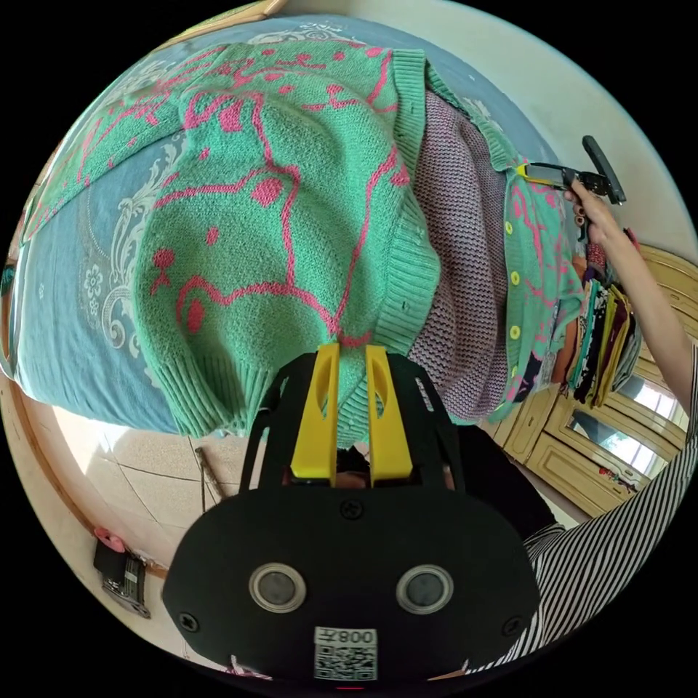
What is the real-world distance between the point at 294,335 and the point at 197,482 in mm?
1191

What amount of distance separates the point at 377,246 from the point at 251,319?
0.113m

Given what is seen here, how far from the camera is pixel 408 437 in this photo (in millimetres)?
72

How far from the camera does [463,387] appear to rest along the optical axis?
0.214 metres

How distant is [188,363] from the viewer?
126mm

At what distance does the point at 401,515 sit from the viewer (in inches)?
1.77

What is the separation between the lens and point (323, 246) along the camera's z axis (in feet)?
0.464

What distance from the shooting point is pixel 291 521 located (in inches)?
1.70

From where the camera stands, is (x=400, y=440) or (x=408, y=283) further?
(x=408, y=283)

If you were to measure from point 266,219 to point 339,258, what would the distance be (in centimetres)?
6.5

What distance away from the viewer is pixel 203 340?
0.140 metres

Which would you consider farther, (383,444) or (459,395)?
(459,395)

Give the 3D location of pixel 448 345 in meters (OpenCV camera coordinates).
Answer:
(0.087, -0.009, 0.173)

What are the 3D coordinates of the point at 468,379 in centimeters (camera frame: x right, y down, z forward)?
(13.3, 2.7, 21.2)

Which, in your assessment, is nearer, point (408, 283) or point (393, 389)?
point (393, 389)

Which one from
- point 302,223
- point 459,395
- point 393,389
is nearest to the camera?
point 393,389

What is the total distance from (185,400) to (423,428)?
0.169m

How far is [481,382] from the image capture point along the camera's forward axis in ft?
0.716

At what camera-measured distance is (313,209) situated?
0.435 ft

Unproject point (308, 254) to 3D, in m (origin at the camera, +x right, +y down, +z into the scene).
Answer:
(-0.033, -0.075, 0.140)

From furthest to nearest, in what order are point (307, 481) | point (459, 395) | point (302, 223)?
point (459, 395) → point (302, 223) → point (307, 481)

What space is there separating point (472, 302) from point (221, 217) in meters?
0.245

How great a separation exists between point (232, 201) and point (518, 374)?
418mm
